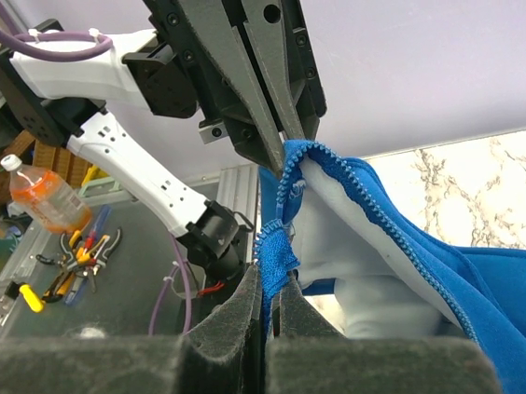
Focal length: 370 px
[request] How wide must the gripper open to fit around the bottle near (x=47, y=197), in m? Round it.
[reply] I'd estimate 0.10 metres.
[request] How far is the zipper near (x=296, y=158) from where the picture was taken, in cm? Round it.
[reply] 14 centimetres.
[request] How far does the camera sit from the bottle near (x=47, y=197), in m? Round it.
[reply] 0.75 metres from the camera.
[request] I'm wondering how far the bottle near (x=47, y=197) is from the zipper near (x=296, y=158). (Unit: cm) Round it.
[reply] Roughly 80 centimetres in a straight line.
